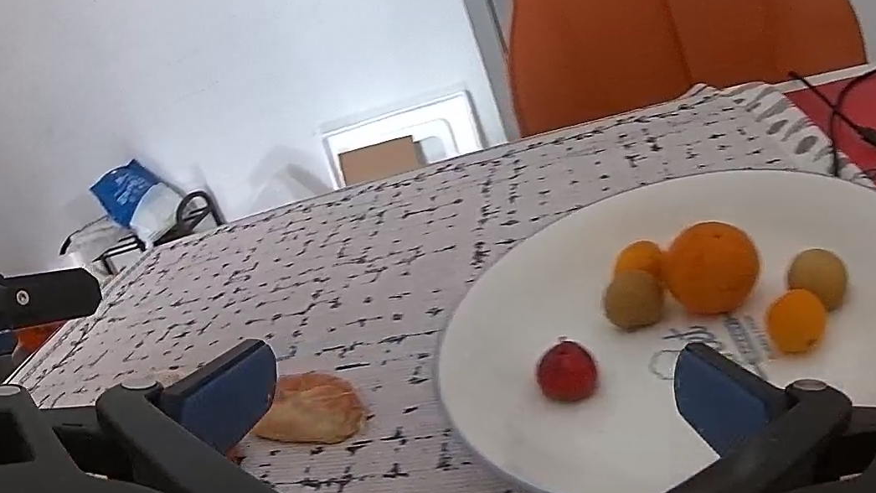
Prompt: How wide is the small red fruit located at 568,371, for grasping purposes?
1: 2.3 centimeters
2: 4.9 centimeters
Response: 1

